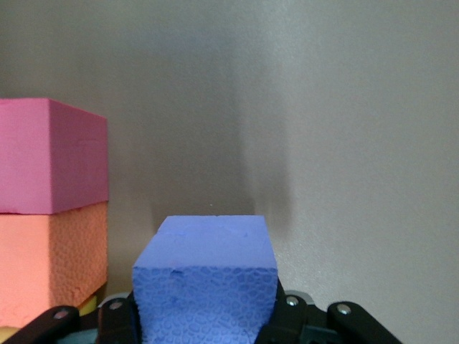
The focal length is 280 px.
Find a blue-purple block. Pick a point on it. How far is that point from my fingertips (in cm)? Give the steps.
Where the fingertips would meet: pixel (212, 274), depth ≈ 16.4 cm
Blue-purple block: pixel (204, 276), depth ≈ 11.4 cm
Ahead = object depth - fingertip depth = 11.4 - 16.4 = -5.0 cm
Right of the fingertips ≈ 0.0 cm
Down from the fingertips ≈ -1.7 cm
Total distance = √(ahead² + right² + down²) = √((-5.0)² + 0.0² + (-1.7)²) = 5.3 cm
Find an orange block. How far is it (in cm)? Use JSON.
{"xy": [53, 254], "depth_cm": 14.5}
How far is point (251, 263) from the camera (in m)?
0.12
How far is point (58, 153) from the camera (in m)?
0.15
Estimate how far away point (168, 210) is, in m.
0.20
